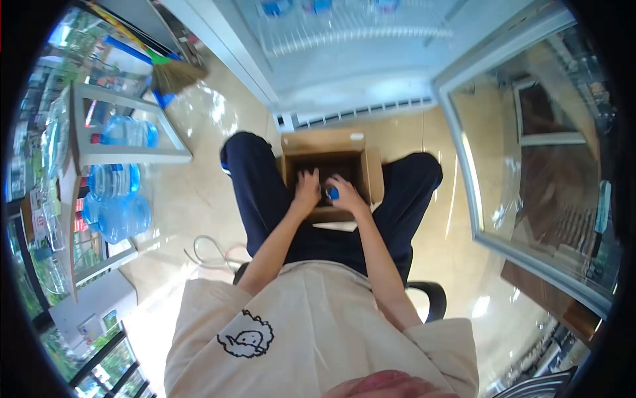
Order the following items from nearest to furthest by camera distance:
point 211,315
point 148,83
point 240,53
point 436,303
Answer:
point 211,315, point 240,53, point 436,303, point 148,83

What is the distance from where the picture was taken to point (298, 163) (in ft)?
2.776

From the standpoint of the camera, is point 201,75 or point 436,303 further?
point 201,75

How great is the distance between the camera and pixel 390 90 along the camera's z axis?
574mm

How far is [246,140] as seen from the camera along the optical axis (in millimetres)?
476

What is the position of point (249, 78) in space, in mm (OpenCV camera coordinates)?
(-137, -246, 349)

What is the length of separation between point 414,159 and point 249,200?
0.438 m

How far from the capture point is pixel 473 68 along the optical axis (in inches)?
13.46

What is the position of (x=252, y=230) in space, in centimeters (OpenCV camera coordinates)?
(-16.2, 8.1, 49.3)

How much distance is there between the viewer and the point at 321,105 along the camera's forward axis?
59.3 cm

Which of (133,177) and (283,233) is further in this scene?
(133,177)

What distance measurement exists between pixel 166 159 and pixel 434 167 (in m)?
1.295

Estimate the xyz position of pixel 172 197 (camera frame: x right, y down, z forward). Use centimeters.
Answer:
(-84.7, -0.7, 97.5)

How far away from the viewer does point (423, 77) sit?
1.836 ft

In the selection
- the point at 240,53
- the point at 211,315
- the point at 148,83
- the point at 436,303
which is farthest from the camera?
the point at 148,83

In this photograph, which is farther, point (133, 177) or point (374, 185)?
point (133, 177)

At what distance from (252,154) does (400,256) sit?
47.5 centimetres

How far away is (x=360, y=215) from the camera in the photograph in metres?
0.518

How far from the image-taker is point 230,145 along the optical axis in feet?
1.568

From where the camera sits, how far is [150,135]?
0.839 metres

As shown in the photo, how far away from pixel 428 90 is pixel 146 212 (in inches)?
62.14

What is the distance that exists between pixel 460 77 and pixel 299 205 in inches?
24.39

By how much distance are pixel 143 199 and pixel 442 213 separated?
5.747ft
